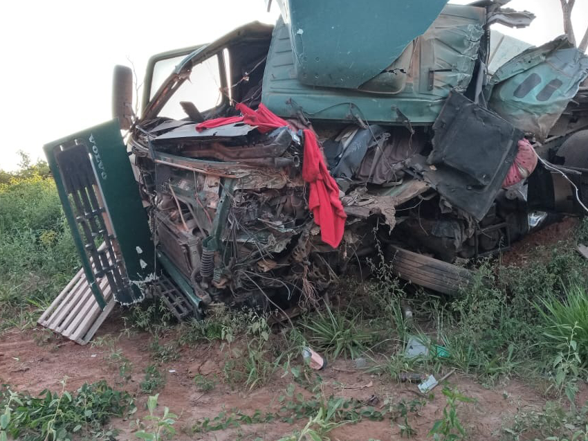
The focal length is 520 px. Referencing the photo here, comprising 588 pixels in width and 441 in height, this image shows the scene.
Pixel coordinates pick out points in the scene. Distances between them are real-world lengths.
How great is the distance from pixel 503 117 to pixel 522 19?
1.08 m

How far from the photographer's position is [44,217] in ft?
24.5

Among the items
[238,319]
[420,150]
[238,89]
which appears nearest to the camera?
[238,319]

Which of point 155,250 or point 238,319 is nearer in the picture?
point 238,319

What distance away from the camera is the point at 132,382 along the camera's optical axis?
3877 millimetres

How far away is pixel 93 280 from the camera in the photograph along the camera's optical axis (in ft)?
15.3

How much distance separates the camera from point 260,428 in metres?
3.03

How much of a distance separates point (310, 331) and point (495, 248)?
2.16 metres

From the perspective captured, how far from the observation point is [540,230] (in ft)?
18.6

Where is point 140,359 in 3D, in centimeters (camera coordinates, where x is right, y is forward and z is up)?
(-124, 434, -113)

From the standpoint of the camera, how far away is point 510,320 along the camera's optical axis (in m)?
3.94

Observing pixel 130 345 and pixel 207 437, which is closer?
pixel 207 437

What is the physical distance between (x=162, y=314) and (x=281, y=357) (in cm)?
151

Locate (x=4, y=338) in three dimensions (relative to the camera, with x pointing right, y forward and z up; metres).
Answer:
(-2.62, 4.89, -1.07)

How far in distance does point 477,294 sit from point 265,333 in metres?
1.77

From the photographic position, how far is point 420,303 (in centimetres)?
482

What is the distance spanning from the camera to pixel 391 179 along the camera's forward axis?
4.55m

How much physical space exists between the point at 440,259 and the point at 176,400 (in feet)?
8.86

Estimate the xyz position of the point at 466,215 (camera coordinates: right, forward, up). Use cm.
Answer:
(152, 455, 4)

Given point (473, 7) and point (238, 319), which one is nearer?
point (238, 319)

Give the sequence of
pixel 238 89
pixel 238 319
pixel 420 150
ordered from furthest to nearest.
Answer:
pixel 238 89 → pixel 420 150 → pixel 238 319

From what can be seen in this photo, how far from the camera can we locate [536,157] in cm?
450

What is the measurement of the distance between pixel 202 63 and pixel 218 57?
200 mm
